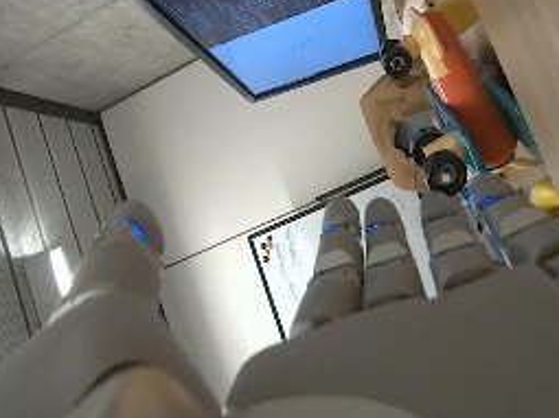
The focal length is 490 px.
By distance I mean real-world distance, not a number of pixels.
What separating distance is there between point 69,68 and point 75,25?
0.31m

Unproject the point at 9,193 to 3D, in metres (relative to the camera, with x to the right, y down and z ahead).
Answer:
(-1.047, -0.059, 1.871)

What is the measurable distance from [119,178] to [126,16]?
0.93 metres

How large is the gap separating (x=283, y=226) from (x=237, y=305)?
501mm

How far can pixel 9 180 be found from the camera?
1.89 m

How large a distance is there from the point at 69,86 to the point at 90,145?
331 mm

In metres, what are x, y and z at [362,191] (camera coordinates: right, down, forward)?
(0.352, -0.073, 2.066)

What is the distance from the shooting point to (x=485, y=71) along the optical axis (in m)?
0.67

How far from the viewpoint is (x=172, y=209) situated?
8.236 feet

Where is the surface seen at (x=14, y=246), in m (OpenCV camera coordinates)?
(-0.989, 0.123, 1.807)

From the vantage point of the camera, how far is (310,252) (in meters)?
2.13

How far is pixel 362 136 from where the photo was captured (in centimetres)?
225.0

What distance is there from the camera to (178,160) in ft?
8.21

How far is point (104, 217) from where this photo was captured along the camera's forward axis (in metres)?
2.37

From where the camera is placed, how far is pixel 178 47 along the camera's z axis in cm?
228.1

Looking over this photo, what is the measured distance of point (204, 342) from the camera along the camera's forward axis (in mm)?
2463

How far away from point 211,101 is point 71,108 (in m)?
0.71
